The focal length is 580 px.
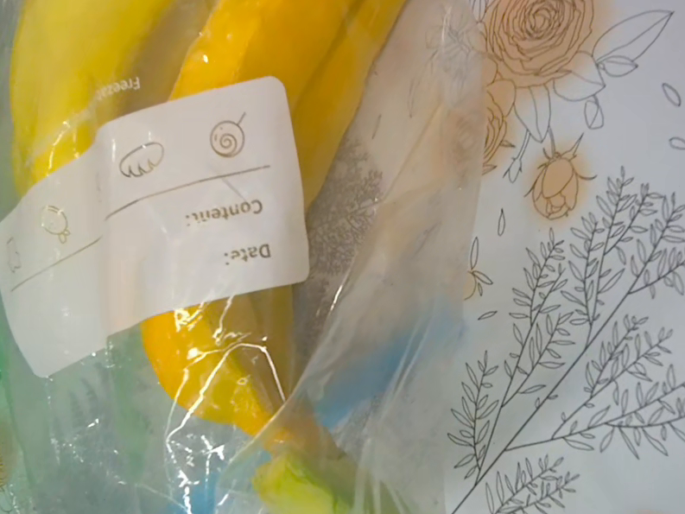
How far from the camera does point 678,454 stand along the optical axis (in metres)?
0.150

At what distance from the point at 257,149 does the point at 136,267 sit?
0.151 ft

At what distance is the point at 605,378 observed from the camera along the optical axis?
0.168 m

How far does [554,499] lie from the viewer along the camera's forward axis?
0.554 ft

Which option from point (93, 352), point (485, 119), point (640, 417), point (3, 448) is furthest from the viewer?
point (3, 448)

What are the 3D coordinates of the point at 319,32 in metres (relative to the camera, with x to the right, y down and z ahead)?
(-0.005, -0.066, 0.201)

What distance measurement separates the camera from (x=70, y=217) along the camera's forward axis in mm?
194

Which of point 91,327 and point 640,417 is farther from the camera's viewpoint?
point 91,327

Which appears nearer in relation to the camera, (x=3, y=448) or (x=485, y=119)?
(x=485, y=119)

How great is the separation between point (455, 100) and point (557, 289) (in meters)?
0.078

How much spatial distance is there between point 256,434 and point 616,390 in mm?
109

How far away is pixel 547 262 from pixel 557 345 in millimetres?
27

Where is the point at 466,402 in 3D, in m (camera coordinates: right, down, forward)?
(0.044, 0.048, 0.194)

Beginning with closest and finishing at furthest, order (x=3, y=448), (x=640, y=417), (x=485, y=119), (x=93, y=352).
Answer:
(x=640, y=417)
(x=93, y=352)
(x=485, y=119)
(x=3, y=448)

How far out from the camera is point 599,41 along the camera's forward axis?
19.2 cm

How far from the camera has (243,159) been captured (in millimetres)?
174

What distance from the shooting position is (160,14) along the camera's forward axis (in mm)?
199

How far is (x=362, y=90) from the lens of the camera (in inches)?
9.16

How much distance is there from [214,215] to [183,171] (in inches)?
0.54

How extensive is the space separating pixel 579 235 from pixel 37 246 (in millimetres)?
172

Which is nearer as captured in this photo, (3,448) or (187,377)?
(187,377)

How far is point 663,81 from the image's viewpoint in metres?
0.177

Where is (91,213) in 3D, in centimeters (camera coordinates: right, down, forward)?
(-7.2, -1.0, 19.1)
